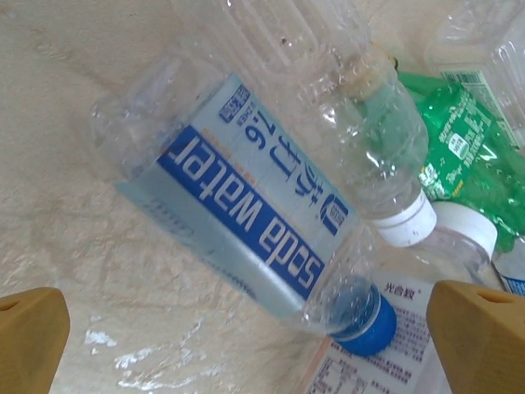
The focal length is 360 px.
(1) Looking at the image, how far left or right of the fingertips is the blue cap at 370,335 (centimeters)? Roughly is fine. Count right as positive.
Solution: +6
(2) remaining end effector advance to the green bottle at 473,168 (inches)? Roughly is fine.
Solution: 5
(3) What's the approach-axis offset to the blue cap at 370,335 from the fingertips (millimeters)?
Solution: 45
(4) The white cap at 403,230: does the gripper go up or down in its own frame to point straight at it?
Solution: down
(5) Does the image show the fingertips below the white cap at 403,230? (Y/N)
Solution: Y.
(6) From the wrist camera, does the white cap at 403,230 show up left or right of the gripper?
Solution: right
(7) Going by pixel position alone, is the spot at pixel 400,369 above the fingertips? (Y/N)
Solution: N.
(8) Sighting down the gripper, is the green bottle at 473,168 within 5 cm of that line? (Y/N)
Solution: N.
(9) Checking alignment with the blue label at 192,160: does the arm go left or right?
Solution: left
